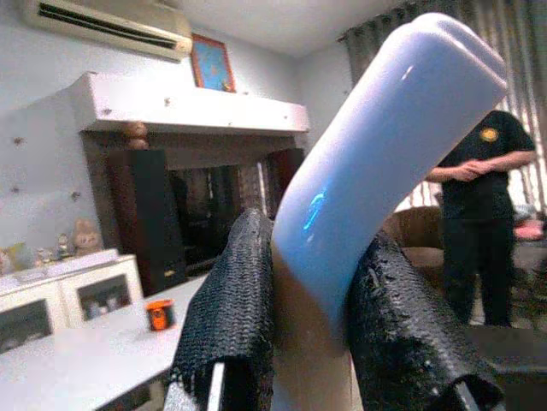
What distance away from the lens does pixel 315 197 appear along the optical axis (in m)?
0.073

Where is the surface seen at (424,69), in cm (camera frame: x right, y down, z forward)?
(2.9, -2.5, 6.6)

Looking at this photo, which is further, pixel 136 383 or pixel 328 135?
pixel 136 383

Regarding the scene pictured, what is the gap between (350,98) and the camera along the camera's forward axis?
76 mm

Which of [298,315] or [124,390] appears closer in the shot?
[298,315]

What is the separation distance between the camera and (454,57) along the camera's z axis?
0.065 meters

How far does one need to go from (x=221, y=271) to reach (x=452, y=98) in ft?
0.184

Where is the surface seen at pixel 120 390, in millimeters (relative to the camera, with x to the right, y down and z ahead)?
(-318, 392, 719)

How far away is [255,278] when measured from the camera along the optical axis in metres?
0.065

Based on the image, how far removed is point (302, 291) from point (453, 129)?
46 mm

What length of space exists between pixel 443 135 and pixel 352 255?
3.1cm

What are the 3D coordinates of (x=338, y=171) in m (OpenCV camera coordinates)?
(0.013, -0.006, 0.071)

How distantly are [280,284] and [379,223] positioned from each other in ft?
0.082

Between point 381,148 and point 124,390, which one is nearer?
point 381,148

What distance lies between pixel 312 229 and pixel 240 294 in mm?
21

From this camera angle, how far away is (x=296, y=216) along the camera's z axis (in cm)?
7.5

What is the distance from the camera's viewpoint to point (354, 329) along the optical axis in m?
0.069

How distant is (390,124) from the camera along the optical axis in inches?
2.69

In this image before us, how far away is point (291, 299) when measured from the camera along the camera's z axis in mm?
76

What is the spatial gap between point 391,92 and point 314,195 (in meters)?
0.025

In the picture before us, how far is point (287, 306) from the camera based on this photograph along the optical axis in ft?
0.252
